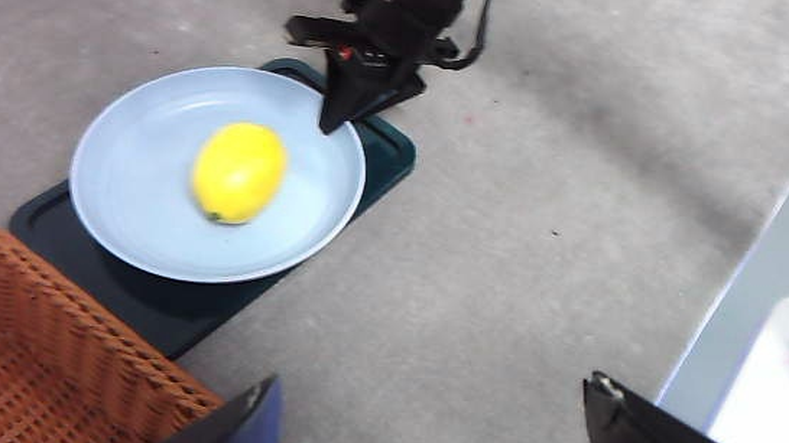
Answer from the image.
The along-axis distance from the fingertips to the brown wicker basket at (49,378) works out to 226 mm.
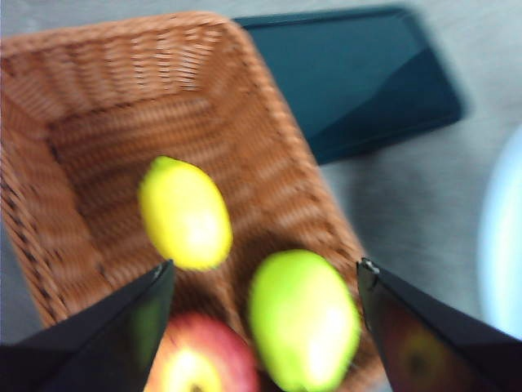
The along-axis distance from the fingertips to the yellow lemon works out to 102 mm.
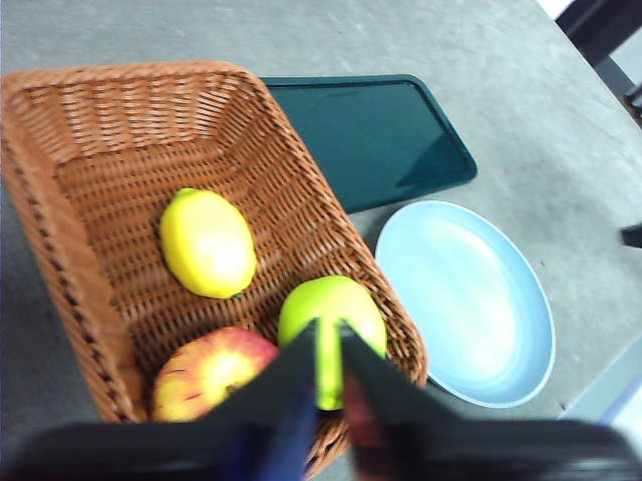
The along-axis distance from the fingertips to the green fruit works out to 135 mm.
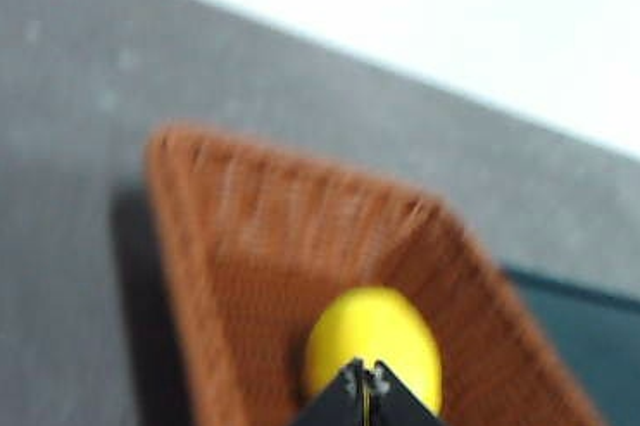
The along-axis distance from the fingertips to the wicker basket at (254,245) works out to 280 mm.
